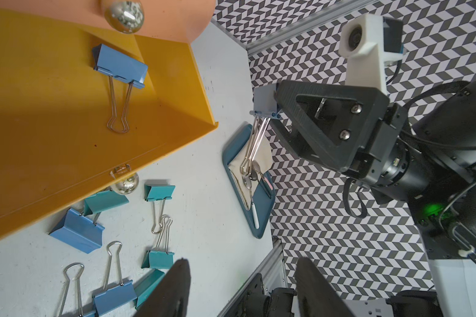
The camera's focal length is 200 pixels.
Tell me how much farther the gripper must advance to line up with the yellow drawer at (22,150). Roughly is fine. 3 inches.
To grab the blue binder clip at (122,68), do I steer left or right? Left.
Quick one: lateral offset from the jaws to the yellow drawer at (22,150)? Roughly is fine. Left by 6 inches.
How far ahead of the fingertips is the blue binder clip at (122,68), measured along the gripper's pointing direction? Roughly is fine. 7 inches.
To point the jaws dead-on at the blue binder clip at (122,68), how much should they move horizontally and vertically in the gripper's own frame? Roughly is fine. Left by 5 inches and up by 2 inches.
